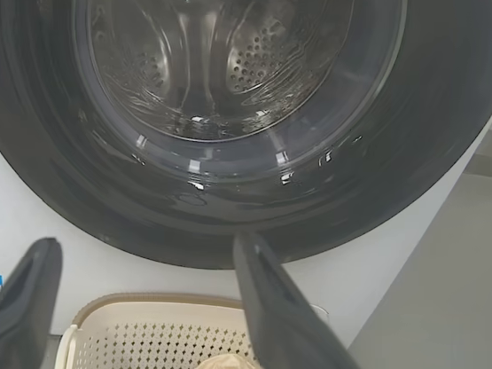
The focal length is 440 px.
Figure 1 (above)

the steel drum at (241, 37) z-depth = 436 mm
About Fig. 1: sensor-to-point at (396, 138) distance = 457 mm
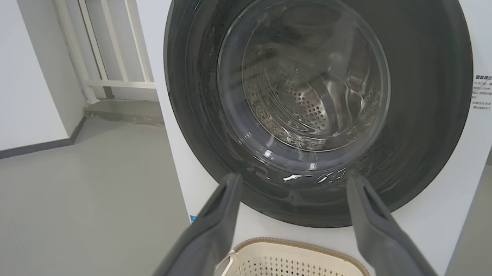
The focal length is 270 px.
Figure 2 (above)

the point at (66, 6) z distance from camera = 1591 mm
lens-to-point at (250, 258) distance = 578 mm
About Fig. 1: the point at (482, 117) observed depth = 438 mm
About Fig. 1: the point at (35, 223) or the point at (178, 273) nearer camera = the point at (35, 223)
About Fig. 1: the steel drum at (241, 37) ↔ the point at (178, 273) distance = 293 mm
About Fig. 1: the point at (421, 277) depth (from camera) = 983 mm
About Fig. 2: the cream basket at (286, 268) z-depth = 570 mm
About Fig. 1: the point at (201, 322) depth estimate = 575 mm
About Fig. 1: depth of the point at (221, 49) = 440 mm
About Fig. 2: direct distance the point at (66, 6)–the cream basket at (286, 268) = 1795 mm
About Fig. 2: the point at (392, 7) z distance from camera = 295 mm
